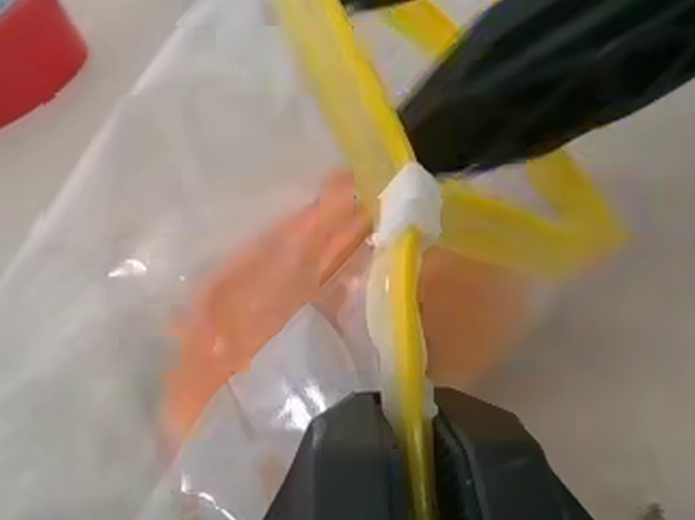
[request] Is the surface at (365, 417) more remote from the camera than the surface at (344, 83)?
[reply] nope
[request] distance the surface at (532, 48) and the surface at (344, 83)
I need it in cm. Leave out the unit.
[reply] 3
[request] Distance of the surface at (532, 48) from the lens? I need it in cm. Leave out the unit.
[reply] 13
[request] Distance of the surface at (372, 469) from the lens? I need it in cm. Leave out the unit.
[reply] 7
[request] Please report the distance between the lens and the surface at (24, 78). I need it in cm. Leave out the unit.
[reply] 47
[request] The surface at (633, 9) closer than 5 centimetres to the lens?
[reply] nope
